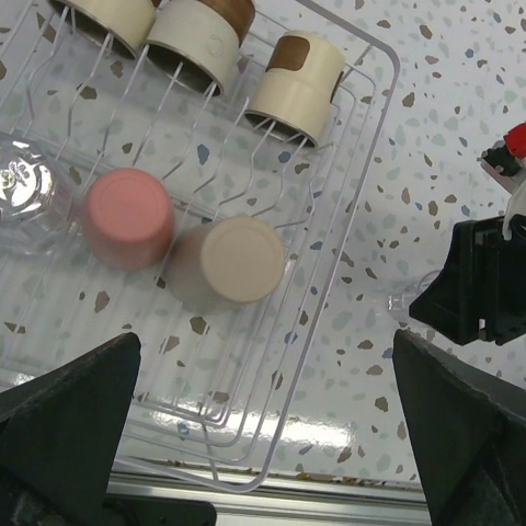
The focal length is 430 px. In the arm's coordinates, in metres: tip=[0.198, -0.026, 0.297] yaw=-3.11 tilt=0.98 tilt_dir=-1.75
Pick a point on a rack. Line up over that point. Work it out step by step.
Rack: at (14, 317)
Where the gripper would land: (190, 319)
Gap right in the picture ≈ -0.152 m
Gap up in the picture ≈ 0.003 m
Picture right, in the arm's axes = (cos(yaw), sin(yaw)) = (cos(-3.11), sin(-3.11)) = (-1.000, -0.032)
Picture up, in the arm's axes = (-sin(yaw), cos(yaw)) = (0.032, -1.000)
Move = gap right · picture right + gap up · picture up = -0.152 · (-1.000, -0.032) + 0.003 · (0.032, -1.000) = (0.152, 0.002) m
Target = tip + move = (0.198, -0.026) + (0.152, 0.002) = (0.350, -0.024) m
Distance to move = √(0.152² + 0.002²) = 0.152 m
Lined up before moving (within 0.02 m)? 0.152 ≥ 0.02, so no
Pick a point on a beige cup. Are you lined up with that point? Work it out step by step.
Beige cup: at (226, 263)
Where the gripper would land: (190, 319)
Gap right in the picture ≈ 0.009 m
Gap up in the picture ≈ 0.041 m
Picture right, in the arm's axes = (cos(yaw), sin(yaw)) = (cos(-3.11), sin(-3.11)) = (-1.000, -0.032)
Picture up, in the arm's axes = (-sin(yaw), cos(yaw)) = (0.032, -1.000)
Move = gap right · picture right + gap up · picture up = 0.009 · (-1.000, -0.032) + 0.041 · (0.032, -1.000) = (-0.008, -0.041) m
Target = tip + move = (0.198, -0.026) + (-0.008, -0.041) = (0.190, -0.067) m
Distance to move = √((-0.008)² + (-0.041)²) = 0.042 m
Lined up (within 0.02 m)? 0.042 ≥ 0.02, so no
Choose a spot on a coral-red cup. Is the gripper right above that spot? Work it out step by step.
Coral-red cup: at (128, 210)
Where the gripper would land: (190, 319)
Gap right in the picture ≈ -0.055 m
Gap up in the picture ≈ 0.076 m
Picture right, in the arm's axes = (cos(yaw), sin(yaw)) = (cos(-3.11), sin(-3.11)) = (-1.000, -0.032)
Picture up, in the arm's axes = (-sin(yaw), cos(yaw)) = (0.032, -1.000)
Move = gap right · picture right + gap up · picture up = -0.055 · (-1.000, -0.032) + 0.076 · (0.032, -1.000) = (0.057, -0.074) m
Target = tip + move = (0.198, -0.026) + (0.057, -0.074) = (0.255, -0.100) m
Distance to move = √(0.057² + (-0.074)²) = 0.093 m
Lined up (within 0.02 m)? 0.093 ≥ 0.02, so no
